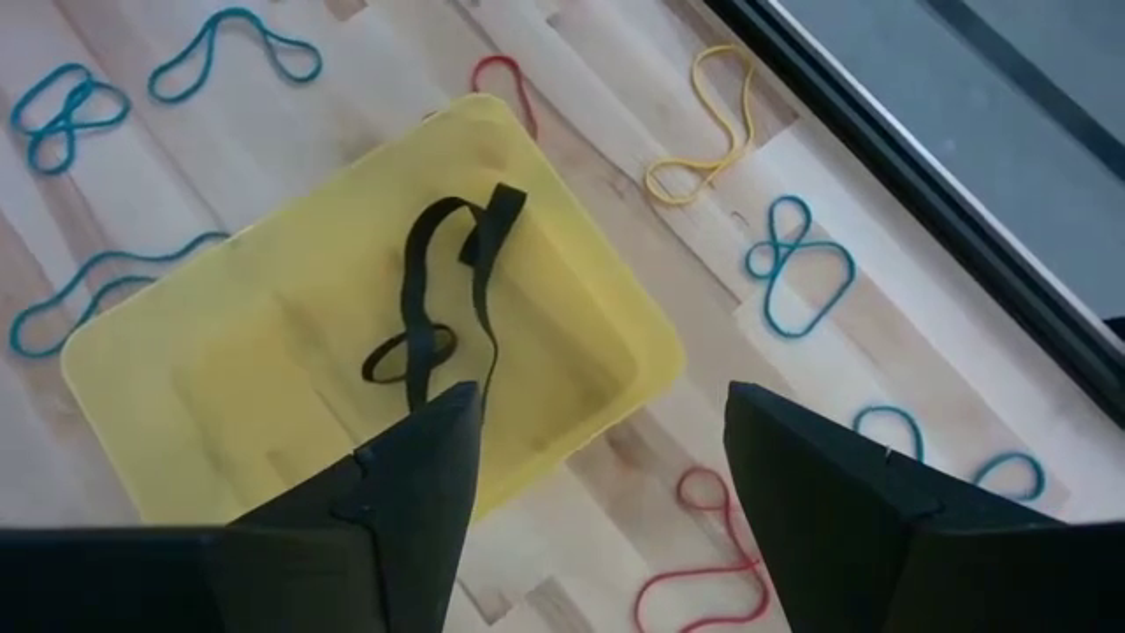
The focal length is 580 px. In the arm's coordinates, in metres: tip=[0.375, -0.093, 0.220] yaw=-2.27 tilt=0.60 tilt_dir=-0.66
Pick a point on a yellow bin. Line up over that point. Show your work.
Yellow bin: pixel (229, 401)
Spot straight below the gripper: (589, 440)
Error right in the image ≈ -0.209 m
Error up in the image ≈ 0.020 m
Image right, in the arm's axes = (cos(yaw), sin(yaw)) = (cos(-2.27), sin(-2.27)) = (-0.644, -0.765)
Image up, in the arm's axes = (-sin(yaw), cos(yaw)) = (0.765, -0.644)
Move = error right × image right + error up × image up = -0.209 × (-0.644, -0.765) + 0.020 × (0.765, -0.644) = (0.150, 0.147) m
Target = tip + move = (0.375, -0.093) + (0.150, 0.147) = (0.525, 0.054) m
Distance to move = √(0.150² + 0.147²) = 0.210 m
Lined up already (within 0.02 m)? 0.210 ≥ 0.02, so no
